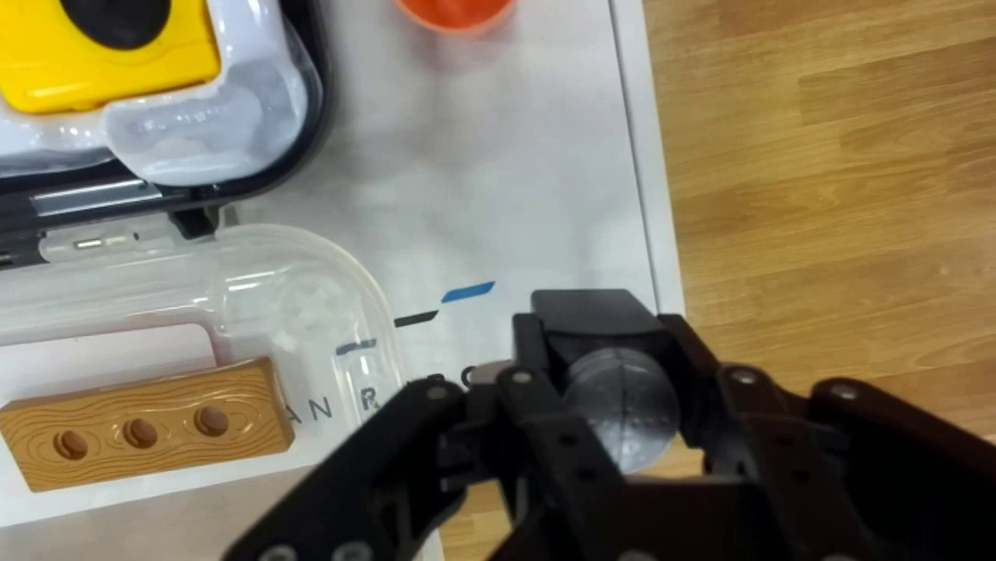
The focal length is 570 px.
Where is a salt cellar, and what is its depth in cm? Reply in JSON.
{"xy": [622, 404], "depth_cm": 13.6}
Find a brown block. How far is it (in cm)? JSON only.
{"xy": [148, 425], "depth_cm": 22.9}
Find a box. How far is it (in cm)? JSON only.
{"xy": [301, 301], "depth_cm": 22.3}
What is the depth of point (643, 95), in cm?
21.0
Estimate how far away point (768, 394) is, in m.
0.121
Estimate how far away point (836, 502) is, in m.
0.082
